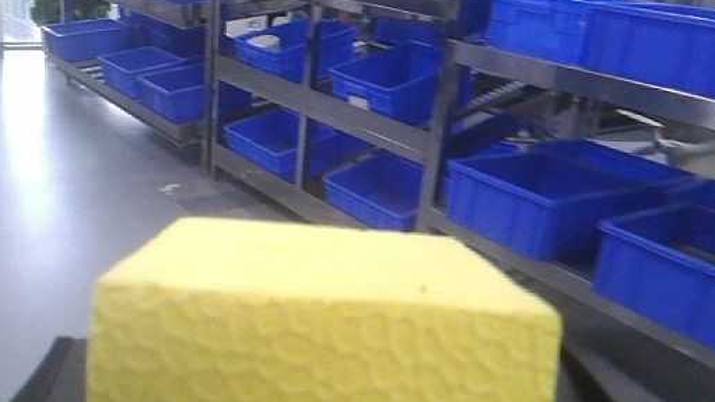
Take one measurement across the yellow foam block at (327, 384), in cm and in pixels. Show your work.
Physical size ≈ 5.3 cm
Edge pixels: (87, 384), (554, 384)
Size in the image = 554 − 87 = 467 px
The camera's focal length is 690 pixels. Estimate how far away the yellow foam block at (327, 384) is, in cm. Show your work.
Distance = focal length × physical size / size in the image = 690 × 5.3 / 467 = 7.8 cm
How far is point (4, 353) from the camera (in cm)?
189.4
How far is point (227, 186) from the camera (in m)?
3.235
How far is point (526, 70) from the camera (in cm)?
176.0
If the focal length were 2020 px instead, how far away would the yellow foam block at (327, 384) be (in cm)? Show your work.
Distance = focal length × physical size / size in the image = 2020 × 5.3 / 467 = 22.9 cm
